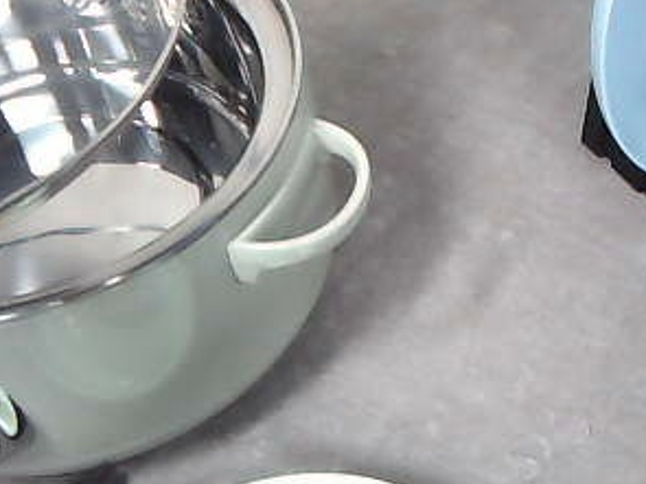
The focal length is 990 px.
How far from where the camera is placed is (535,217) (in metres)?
0.529

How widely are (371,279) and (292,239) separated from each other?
0.137 meters

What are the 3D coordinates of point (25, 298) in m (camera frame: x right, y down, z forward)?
(-0.101, 0.020, 0.361)

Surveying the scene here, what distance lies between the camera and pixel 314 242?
15.04 inches

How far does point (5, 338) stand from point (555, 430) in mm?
240

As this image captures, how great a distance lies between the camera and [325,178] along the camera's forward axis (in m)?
0.425

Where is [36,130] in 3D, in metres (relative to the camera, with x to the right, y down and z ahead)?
(-0.142, -0.056, 0.529)

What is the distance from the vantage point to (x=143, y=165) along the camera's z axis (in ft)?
1.749

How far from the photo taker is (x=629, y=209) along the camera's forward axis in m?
0.527

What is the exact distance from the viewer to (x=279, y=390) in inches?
18.96

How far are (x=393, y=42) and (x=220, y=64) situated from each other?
0.596 feet

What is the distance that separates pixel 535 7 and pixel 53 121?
30.5 cm

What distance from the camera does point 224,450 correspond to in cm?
46.6

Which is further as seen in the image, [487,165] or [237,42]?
[487,165]

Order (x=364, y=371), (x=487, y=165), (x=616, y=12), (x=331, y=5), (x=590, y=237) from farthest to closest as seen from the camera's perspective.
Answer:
1. (x=331, y=5)
2. (x=487, y=165)
3. (x=590, y=237)
4. (x=364, y=371)
5. (x=616, y=12)

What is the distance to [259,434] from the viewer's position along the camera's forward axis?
0.469m

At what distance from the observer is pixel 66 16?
19.35 inches

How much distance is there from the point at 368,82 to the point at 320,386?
0.209m

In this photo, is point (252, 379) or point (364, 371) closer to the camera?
point (252, 379)

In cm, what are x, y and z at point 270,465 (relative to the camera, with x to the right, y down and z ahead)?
(-2.4, 10.2, 45.9)

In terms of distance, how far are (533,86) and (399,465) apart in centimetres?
25.8

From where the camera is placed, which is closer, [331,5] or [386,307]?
[386,307]

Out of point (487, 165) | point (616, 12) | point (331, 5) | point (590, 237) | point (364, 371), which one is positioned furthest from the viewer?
point (331, 5)
